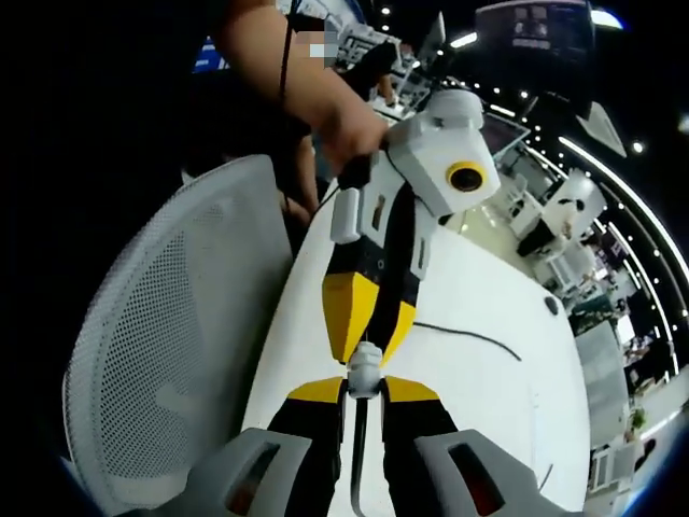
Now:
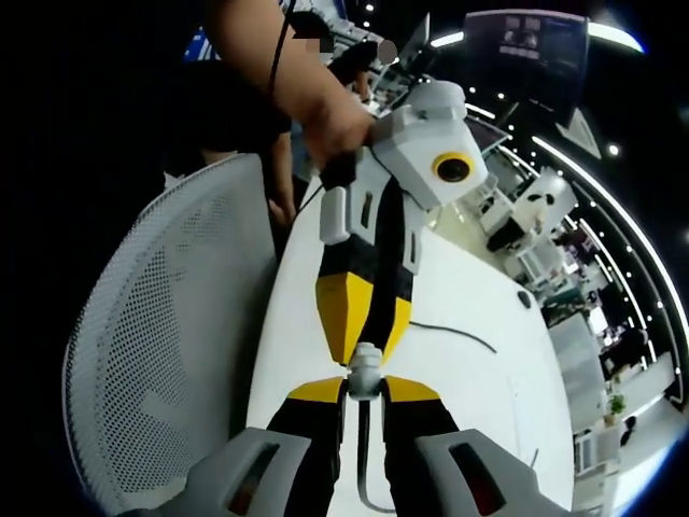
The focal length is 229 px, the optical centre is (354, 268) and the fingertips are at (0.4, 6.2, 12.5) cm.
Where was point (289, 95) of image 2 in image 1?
[302, 102]
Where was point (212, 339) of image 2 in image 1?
[222, 333]
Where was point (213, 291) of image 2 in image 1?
[225, 285]
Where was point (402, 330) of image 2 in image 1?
[405, 332]
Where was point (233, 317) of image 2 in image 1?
[245, 312]
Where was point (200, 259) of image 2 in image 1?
[212, 253]
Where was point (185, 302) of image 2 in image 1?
[196, 294]
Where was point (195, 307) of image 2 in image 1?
[206, 300]
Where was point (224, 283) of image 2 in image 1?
[237, 278]
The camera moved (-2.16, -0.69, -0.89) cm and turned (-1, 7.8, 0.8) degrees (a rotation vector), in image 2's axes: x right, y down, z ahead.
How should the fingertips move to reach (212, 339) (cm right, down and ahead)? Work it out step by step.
Match in image 1: (222, 333)
Lens distortion: too large to triangulate
Estimated depth ≈ 21.6 cm
Right of the camera ≈ -16.3 cm
Down from the camera ≈ 8.2 cm
Offset = (right, down, depth) - fingertips = (-16.3, 8.2, 21.6) - (0.4, 6.2, 12.5) = (-16.7, 2.0, 9.1) cm
Is that point where the fingertips would close? no
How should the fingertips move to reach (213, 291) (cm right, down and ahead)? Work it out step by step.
Match in image 1: (225, 285)
Lens distortion: too large to triangulate
Estimated depth ≈ 22.3 cm
Right of the camera ≈ -16.0 cm
Down from the camera ≈ 2.6 cm
Offset = (right, down, depth) - fingertips = (-16.0, 2.6, 22.3) - (0.4, 6.2, 12.5) = (-16.4, -3.6, 9.8) cm
Is that point where the fingertips would close? no
